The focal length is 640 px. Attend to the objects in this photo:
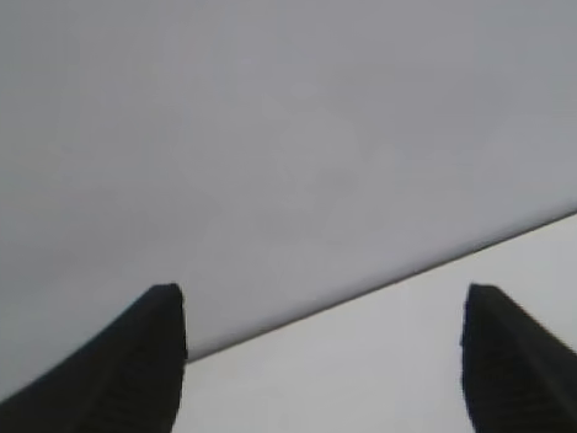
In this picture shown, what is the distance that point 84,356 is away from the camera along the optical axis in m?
0.095

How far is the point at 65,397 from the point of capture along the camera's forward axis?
0.084m

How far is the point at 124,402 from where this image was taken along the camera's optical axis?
9.4 centimetres

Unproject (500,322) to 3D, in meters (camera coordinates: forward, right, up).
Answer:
(0.102, 0.034, -0.017)

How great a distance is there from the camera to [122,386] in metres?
0.092

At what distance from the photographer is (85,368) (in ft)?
0.299

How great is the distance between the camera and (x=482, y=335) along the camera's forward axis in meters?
0.109

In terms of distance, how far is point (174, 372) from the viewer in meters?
0.117

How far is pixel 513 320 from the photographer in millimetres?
103

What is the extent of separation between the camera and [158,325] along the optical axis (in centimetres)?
10.7

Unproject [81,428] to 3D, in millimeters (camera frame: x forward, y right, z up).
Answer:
(78, -24, -25)

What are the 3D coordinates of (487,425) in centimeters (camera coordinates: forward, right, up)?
(10.9, 3.4, -3.5)
